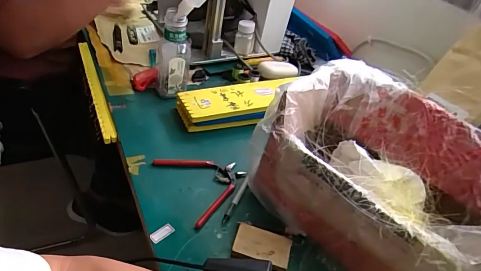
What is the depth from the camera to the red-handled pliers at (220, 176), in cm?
53.7
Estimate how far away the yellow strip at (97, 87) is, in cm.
68.3
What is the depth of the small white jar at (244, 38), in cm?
78.6
